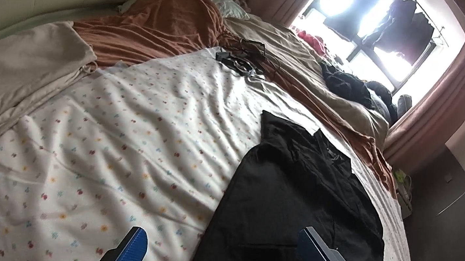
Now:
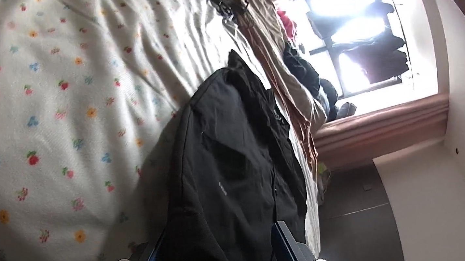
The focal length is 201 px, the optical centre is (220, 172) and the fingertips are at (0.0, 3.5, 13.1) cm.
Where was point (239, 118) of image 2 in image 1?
[279, 198]
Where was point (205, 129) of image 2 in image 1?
[232, 240]
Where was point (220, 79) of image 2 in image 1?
[248, 167]
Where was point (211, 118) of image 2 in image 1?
[238, 225]
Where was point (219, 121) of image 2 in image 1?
[251, 221]
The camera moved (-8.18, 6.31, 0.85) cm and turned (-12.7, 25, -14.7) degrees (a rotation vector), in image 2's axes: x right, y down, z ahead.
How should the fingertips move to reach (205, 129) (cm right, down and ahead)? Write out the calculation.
Same point in image 1: (232, 240)
Lens distortion: small
Corrected for the turn = (232, 240) rotated by (12.7, -25, 14.7) degrees = (130, 186)
Shift in x = 130 - 205 = -75 px
Pixels from centre = 130 - 220 = -90 px
Depth = (focal length * move right - pixels from centre * move ahead) / shift = (201 * (-8.18) - (-90) * 0.85) / (-75) = (-1644.18 - (-76.5)) / (-75) = -1567.68 / (-75) = 20.9 cm
Right of the camera = (x - centre x) * depth / focal length = (205 - 220) * 20.9 / 201 = -1.6 cm
Down from the camera = (y - centre y) * depth / focal length = (129 - 172) * 20.9 / 201 = -4.5 cm
Offset = (right, down, depth) - fingertips = (-1.6, -4.5, 20.9) - (0.0, 3.5, 13.1) = (-1.6, -8.0, 7.8) cm
Between the fingers? no
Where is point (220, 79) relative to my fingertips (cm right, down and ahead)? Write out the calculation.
Same point in image 1: (248, 167)
Lens distortion: small
Corrected for the turn = (248, 167) rotated by (12.7, -25, 14.7) degrees = (165, 116)
Shift in x = 165 - 220 = -55 px
Pixels from centre = 165 - 220 = -55 px
Depth = (focal length * move right - pixels from centre * move ahead) / shift = (201 * (-8.18) - (-55) * 0.85) / (-55) = (-1644.18 - (-46.75)) / (-55) = -1597.43 / (-55) = 29.0 cm
Right of the camera: about 0.0 cm
Down from the camera: about -14.6 cm
Offset = (right, down, depth) - fingertips = (0.0, -14.6, 29.0) - (0.0, 3.5, 13.1) = (0.0, -18.1, 15.9) cm
Between the fingers? no
